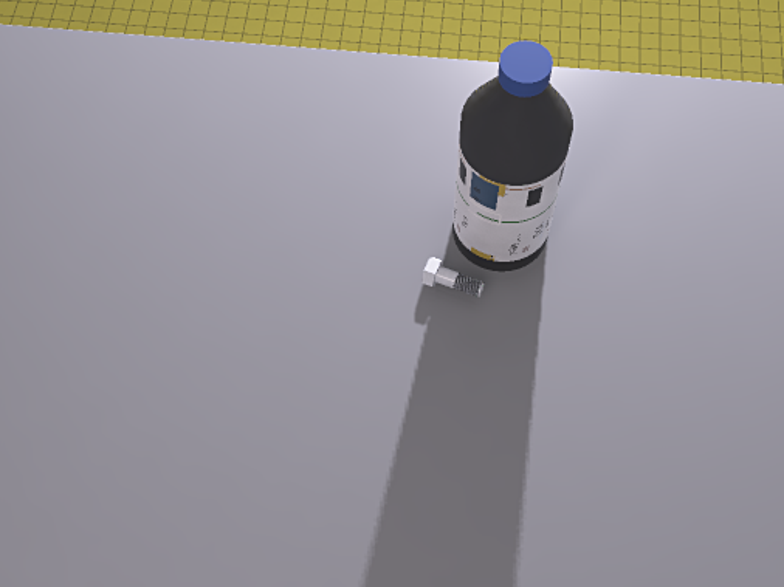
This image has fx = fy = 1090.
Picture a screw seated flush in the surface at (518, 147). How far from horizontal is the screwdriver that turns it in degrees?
30 deg
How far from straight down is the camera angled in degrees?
27 deg
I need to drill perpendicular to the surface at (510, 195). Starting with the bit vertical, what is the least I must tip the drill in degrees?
90 deg
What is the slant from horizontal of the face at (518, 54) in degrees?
0 deg
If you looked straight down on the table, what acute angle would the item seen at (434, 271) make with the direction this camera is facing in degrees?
66 deg
